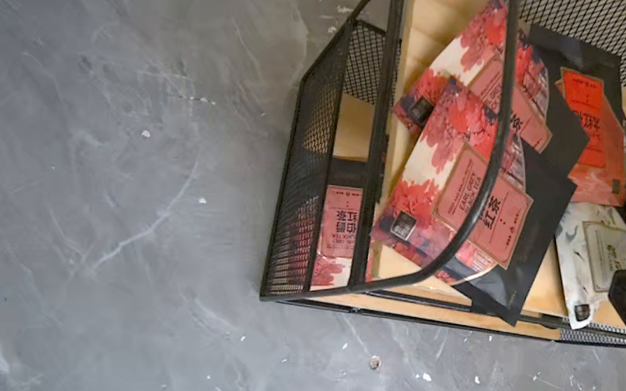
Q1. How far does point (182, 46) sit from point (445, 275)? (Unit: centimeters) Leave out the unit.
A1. 24.8

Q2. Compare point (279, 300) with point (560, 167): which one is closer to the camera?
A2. point (560, 167)

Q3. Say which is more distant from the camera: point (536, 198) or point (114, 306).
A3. point (114, 306)

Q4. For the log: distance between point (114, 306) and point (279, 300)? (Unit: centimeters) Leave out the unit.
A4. 9.3

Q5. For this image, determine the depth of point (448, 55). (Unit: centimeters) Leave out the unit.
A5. 21.4

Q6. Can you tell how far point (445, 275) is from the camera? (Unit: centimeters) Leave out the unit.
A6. 20.3

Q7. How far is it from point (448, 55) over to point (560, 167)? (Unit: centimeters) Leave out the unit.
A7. 7.9

